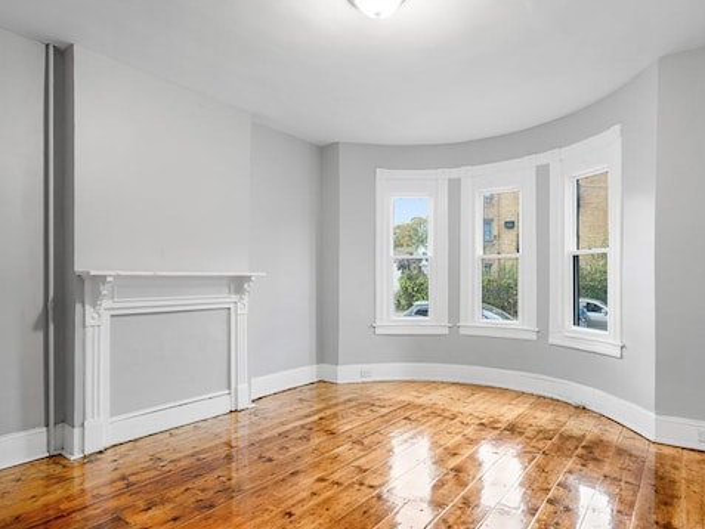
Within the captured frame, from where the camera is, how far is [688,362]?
334 cm

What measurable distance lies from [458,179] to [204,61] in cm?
315

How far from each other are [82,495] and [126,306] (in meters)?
1.35

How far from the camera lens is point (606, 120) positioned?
166 inches

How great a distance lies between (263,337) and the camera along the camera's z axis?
504 cm

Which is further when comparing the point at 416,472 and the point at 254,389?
the point at 254,389

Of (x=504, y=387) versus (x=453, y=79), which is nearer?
(x=453, y=79)

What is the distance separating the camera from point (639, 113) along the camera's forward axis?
12.3 ft

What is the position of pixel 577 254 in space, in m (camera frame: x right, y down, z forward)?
(2.24, -0.09, 4.66)

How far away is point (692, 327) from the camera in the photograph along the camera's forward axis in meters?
3.32

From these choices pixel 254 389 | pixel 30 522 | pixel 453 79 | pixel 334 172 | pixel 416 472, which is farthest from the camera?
pixel 334 172

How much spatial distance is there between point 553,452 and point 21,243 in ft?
12.9

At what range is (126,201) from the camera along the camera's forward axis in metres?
3.67

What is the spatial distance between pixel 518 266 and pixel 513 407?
5.24ft

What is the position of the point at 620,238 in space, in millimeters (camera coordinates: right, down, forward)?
(2299, -220, 4014)

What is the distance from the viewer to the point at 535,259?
5078 mm

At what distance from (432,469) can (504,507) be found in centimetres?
60

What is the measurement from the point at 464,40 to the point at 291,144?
8.65 ft

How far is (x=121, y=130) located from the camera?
12.1ft

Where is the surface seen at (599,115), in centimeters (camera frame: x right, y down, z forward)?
(226, -136, 432)

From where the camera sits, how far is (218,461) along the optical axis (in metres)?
3.19

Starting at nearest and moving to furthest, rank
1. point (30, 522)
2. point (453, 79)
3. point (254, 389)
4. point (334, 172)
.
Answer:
point (30, 522), point (453, 79), point (254, 389), point (334, 172)
